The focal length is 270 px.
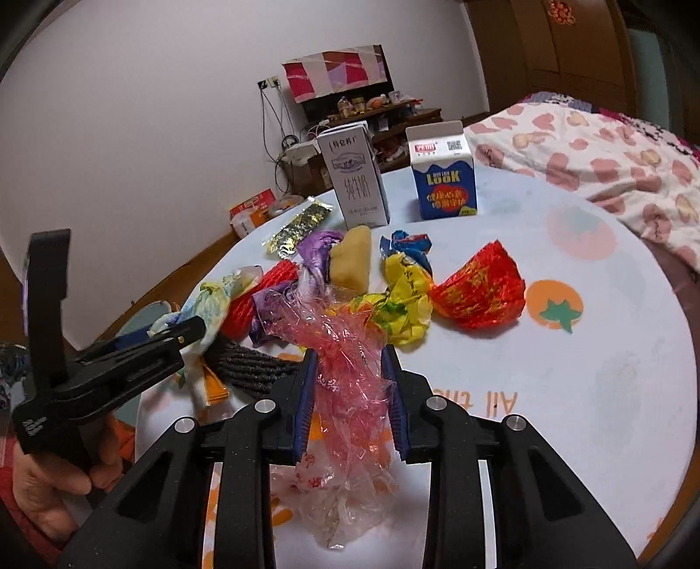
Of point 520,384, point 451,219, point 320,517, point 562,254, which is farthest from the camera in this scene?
point 451,219

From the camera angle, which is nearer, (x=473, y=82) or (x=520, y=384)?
(x=520, y=384)

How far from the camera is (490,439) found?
0.062 m

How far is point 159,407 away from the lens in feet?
0.681

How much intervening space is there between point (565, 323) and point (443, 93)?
350.3 cm

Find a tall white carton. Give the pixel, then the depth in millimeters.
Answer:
(357, 175), 298 millimeters

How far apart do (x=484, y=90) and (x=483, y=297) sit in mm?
4445

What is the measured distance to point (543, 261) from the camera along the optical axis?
0.207 metres

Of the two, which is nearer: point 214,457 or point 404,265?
point 214,457

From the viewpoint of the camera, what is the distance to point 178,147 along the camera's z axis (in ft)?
4.775

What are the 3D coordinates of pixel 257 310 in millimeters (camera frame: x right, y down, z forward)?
(-77, 20, 226)

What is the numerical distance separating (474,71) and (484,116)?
75.6 cm

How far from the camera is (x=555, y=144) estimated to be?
21.37 inches

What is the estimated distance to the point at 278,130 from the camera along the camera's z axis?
180.9 centimetres

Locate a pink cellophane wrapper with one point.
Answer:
(346, 372)

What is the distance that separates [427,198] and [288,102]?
2043mm

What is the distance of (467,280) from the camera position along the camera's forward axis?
0.599ft

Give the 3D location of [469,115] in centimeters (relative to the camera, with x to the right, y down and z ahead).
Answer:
(172.0, -239.3, 292.9)

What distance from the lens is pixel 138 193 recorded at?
4.664 feet
